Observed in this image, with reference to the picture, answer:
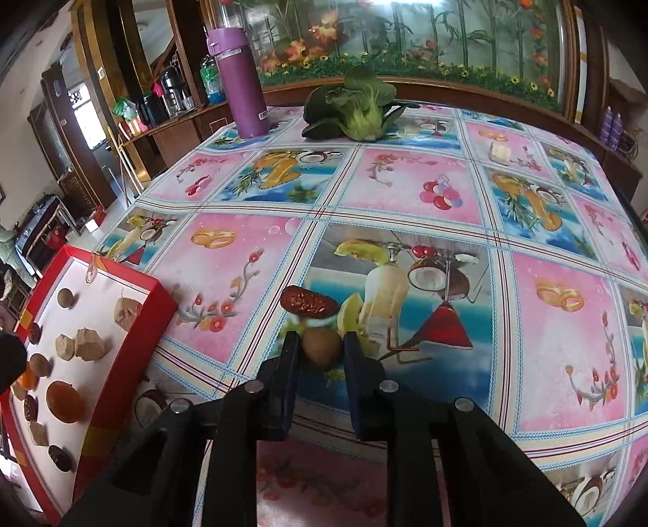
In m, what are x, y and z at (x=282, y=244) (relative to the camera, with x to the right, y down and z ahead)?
(-0.029, -0.022, 0.187)

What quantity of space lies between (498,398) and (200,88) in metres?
1.668

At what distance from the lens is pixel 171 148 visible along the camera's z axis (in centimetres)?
121.9

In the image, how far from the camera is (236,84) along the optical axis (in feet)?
1.008

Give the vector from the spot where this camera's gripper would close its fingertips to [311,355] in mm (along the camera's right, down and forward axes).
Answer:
(-6, 1, -18)

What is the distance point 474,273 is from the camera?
0.471 ft

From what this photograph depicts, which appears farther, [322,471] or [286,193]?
[286,193]

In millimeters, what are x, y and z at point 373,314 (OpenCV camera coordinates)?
(30, 23, 139)

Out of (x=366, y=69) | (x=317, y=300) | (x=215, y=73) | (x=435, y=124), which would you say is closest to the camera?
(x=317, y=300)

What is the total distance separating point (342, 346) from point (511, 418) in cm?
10.2

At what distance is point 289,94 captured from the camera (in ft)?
3.238

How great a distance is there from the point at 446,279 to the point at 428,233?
4.3 cm

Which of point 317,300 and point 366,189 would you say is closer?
point 317,300

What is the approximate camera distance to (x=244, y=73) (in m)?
0.295

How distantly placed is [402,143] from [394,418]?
31.5 centimetres

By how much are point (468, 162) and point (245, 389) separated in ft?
1.005

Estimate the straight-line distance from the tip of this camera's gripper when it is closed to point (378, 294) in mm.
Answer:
45

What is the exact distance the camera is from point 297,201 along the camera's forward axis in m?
0.220

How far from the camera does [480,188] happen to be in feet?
0.659

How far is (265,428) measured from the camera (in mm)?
64

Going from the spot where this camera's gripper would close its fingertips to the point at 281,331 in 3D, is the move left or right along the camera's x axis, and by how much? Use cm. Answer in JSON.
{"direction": "left", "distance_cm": 2.4}

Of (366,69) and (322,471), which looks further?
(366,69)

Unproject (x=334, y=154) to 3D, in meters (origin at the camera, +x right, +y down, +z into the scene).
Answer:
(0.016, -0.145, 0.276)

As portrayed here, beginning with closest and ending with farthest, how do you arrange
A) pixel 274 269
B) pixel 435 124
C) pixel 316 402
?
pixel 316 402
pixel 274 269
pixel 435 124

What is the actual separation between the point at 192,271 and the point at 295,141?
0.247 metres

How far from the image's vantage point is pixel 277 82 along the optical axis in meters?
0.982

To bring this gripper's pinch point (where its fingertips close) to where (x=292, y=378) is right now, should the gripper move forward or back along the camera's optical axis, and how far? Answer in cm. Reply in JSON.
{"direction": "back", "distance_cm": 4.0}
